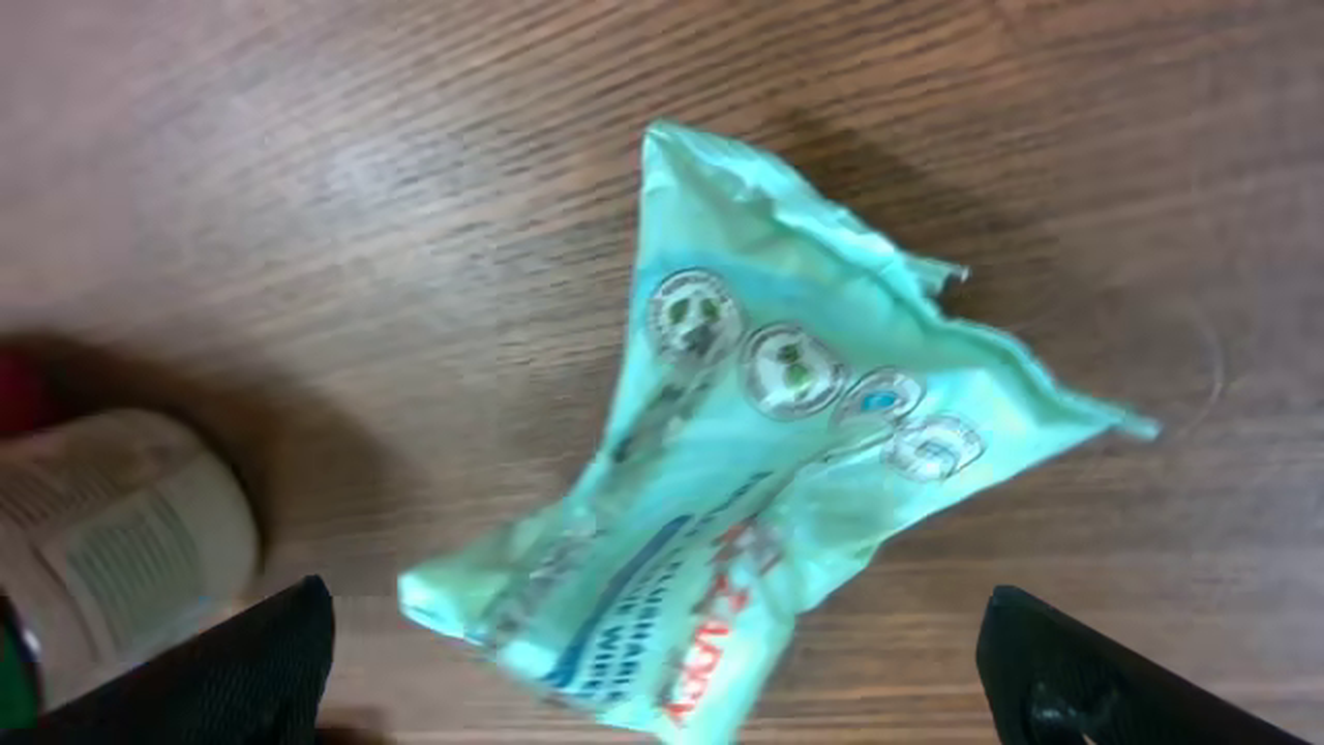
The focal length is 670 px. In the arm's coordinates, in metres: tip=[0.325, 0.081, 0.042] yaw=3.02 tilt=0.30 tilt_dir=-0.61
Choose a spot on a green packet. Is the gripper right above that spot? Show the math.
Green packet: at (824, 410)
Where the gripper would land: (725, 459)
Offset right in the picture ~ 0.021 m
Offset up in the picture ~ 0.028 m
Picture right, in the arm's axes = (cos(yaw), sin(yaw)) = (cos(3.02), sin(3.02)) = (-0.993, 0.121)
Picture up, in the arm's axes = (-sin(yaw), cos(yaw)) = (-0.121, -0.993)
Move = offset right * picture right + offset up * picture up = 0.021 * (-0.993, 0.121) + 0.028 * (-0.121, -0.993) = (-0.024, -0.025) m
Target = tip + move = (0.325, 0.081) + (-0.024, -0.025) = (0.301, 0.056) m
Distance to move = sqrt((-0.024)**2 + (-0.025)**2) = 0.035 m
Lined up (within 0.02 m)? 0.035 >= 0.02, so no
